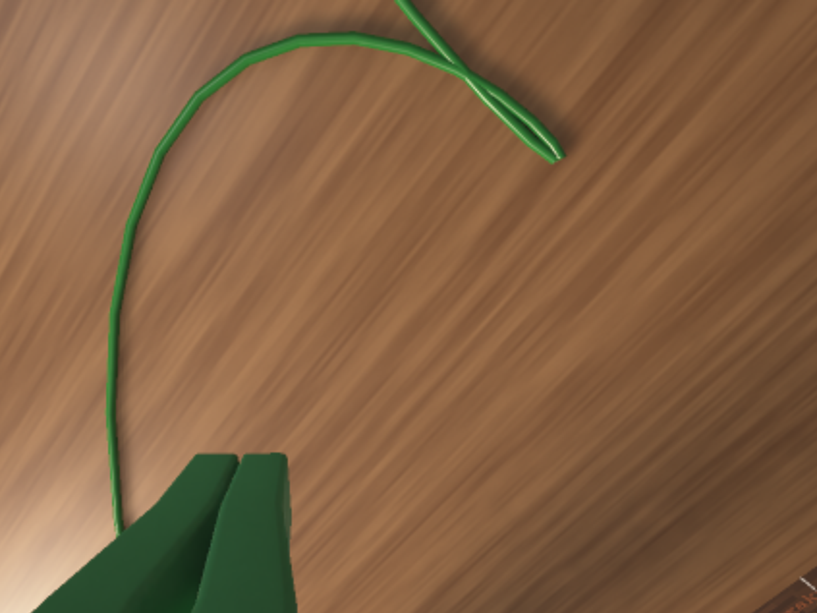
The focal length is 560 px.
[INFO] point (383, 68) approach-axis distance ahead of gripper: 0.090 m
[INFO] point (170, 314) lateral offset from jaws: 0.048 m left
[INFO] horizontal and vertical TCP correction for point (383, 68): 0.031 m right, 0.096 m up
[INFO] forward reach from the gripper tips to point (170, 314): 0.094 m
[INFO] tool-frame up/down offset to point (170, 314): 0.014 m up
